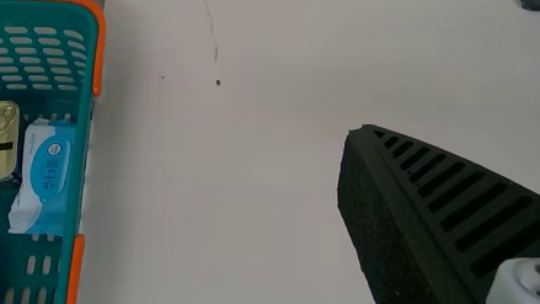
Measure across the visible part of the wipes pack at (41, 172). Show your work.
Real size ≈ 13.1 cm
Edges: (35, 233), (48, 121)
Size in pixels = sqrt((48 - 35)^2 + (233 - 121)^2) = 113 px
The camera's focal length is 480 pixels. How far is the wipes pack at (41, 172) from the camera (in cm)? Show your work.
Distance = focal length * real size / size in pixels = 480 * 13.1 / 113 = 55.6 cm
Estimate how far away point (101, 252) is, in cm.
42.8
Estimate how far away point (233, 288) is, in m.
0.41
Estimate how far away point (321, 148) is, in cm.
47.3
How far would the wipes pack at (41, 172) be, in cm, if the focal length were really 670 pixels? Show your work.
Distance = focal length * real size / size in pixels = 670 * 13.1 / 113 = 77.7 cm
